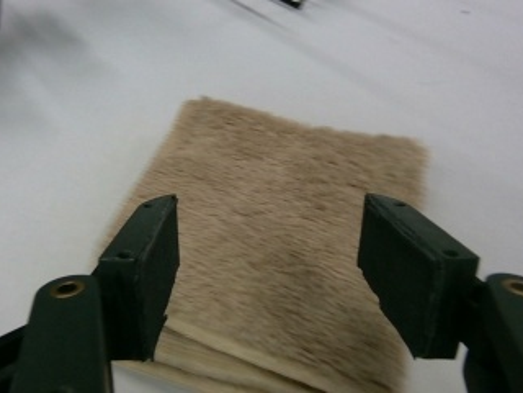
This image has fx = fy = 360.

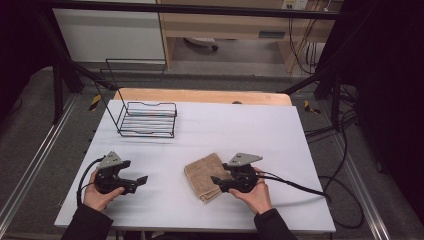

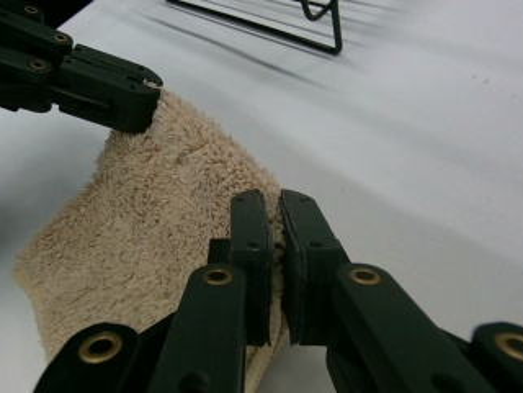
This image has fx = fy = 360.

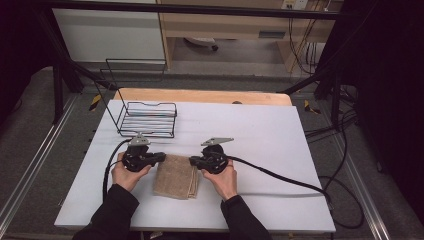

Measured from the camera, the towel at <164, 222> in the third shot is 15.6cm away.
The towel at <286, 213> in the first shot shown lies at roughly 15.8cm from the camera.
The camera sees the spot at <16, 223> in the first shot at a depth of 17.8cm.
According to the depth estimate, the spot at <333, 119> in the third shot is 19.6cm from the camera.
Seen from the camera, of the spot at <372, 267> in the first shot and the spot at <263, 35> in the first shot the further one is the spot at <263, 35> in the first shot.
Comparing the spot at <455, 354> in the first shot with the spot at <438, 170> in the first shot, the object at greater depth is the spot at <438, 170> in the first shot.
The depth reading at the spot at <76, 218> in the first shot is 17.9cm.
